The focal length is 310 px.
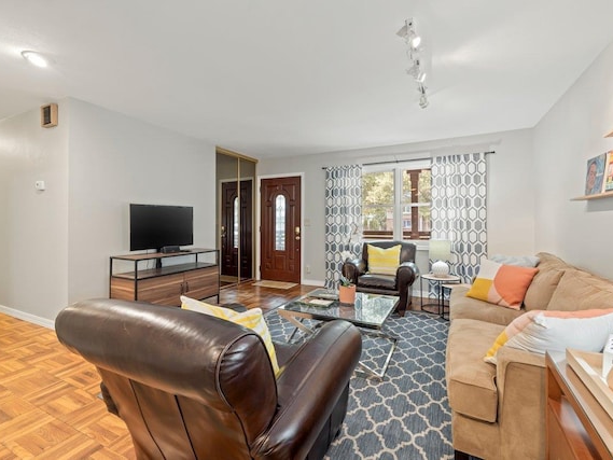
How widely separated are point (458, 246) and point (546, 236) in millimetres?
1015

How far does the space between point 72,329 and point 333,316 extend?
6.24 feet

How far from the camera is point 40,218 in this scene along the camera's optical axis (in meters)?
3.27

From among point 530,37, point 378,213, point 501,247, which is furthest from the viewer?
point 378,213

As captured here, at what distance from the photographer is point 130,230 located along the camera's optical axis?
3495mm

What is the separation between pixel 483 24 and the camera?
1994 millimetres

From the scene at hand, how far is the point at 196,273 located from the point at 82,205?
1446mm

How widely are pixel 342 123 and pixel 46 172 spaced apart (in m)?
3.37

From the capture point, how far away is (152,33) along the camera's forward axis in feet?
6.66

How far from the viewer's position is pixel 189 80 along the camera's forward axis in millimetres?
2706

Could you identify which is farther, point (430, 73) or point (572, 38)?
point (430, 73)

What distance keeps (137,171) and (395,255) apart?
352 centimetres

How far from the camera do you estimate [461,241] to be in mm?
4379

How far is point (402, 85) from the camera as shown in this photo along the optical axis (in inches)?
111

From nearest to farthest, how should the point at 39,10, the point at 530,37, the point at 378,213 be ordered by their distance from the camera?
the point at 39,10 → the point at 530,37 → the point at 378,213

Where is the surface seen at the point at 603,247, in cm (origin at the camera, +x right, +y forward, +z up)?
(216, 230, -13)

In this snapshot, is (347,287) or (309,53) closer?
(309,53)

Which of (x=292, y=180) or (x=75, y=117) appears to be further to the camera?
(x=292, y=180)

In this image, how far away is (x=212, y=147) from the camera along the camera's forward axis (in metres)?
4.89

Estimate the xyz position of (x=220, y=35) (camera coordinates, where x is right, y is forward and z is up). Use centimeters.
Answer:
(-58, 206, 131)

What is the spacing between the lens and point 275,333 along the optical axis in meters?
3.17

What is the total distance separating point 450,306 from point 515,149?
2706 millimetres

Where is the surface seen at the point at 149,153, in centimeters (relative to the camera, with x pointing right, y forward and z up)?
(-199, 383, 97)
